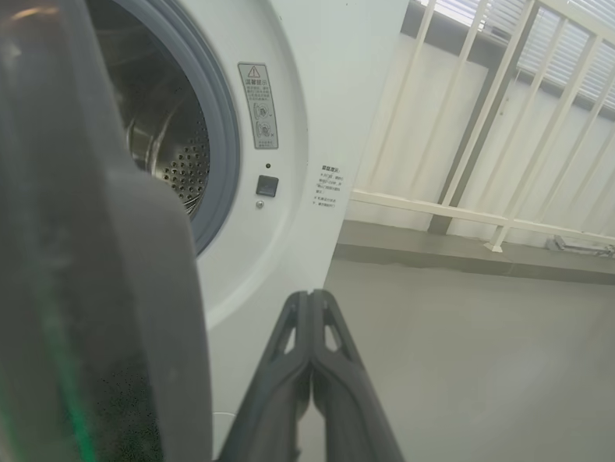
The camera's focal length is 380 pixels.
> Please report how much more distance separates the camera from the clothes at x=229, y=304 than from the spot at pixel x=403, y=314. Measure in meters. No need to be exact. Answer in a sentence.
I can't find the clothes in this picture.
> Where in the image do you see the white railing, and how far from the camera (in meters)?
x=524, y=117, 1.5 m
